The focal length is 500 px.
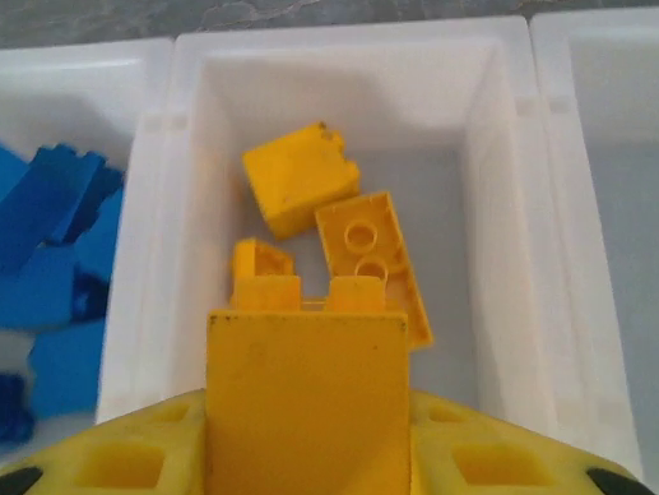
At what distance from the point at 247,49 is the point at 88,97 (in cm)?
7.0

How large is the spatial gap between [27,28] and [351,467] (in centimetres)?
31.5

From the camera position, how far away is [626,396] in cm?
12.9

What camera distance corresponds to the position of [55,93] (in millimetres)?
186

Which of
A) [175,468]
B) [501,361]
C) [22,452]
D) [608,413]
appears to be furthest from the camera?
[22,452]

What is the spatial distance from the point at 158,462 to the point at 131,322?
3.22 inches

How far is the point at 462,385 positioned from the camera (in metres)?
0.206

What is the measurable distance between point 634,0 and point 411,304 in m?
0.203

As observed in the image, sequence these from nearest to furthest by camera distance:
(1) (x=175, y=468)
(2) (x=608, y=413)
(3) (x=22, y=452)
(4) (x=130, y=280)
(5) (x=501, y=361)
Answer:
(1) (x=175, y=468) → (2) (x=608, y=413) → (4) (x=130, y=280) → (5) (x=501, y=361) → (3) (x=22, y=452)

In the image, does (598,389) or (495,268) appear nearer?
(598,389)

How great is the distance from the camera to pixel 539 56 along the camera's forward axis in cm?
15.8

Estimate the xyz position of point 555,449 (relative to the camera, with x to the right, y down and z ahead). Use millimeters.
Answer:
(31, 28, 71)

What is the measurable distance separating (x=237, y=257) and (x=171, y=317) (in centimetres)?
5.6

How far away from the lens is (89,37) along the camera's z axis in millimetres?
272

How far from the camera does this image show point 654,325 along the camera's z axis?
20.8 cm

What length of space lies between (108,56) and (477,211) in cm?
15.3

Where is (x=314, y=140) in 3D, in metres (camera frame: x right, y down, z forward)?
(-0.006, -0.044, 0.205)

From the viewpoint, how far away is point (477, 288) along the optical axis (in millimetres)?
206

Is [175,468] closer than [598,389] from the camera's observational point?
Yes

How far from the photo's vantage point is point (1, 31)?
279 mm

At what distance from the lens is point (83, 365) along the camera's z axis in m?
0.186

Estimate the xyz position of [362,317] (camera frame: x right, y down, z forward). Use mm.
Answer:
(5, 11, 76)

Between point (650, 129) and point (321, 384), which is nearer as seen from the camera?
point (321, 384)
